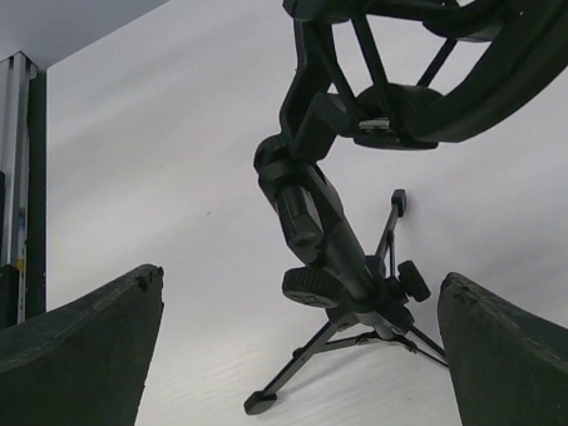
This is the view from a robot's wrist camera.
Depth comparison between the spot at column 339, row 251 and the spot at column 104, row 186: which is farther?
1: the spot at column 104, row 186
2: the spot at column 339, row 251
1
Depth comparison between the spot at column 381, row 326 and the spot at column 68, row 270: which is farther?
1: the spot at column 381, row 326
2: the spot at column 68, row 270
2
Depth comparison between the spot at column 302, row 187 and the spot at column 215, row 148: which is farther?
1: the spot at column 215, row 148
2: the spot at column 302, row 187
1
For this image, determine the depth of the spot at column 453, row 241.
1: 0.187 m
2: 0.319 m
3: 0.064 m
4: 0.110 m
2
Find the real distance, not the image one, between the spot at column 302, row 187 and the spot at column 104, row 186.
1: 0.378 m
2: 1.318 m
3: 0.869 m
4: 0.573 m
1
